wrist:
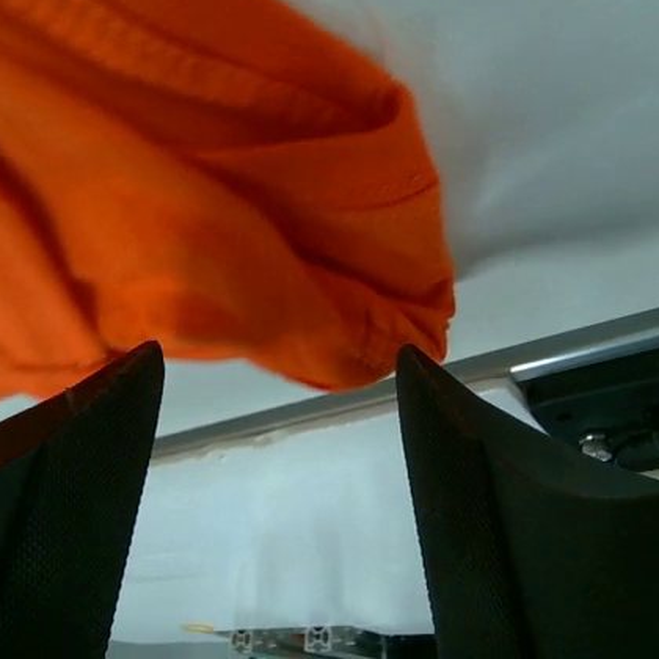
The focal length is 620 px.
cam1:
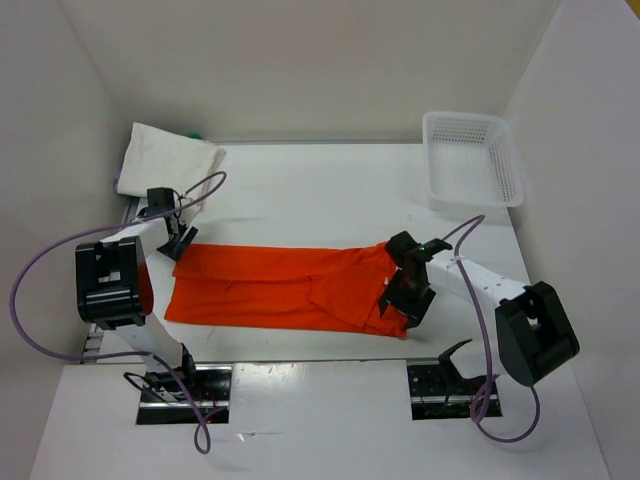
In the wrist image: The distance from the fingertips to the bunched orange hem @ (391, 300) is 1.4 inches.
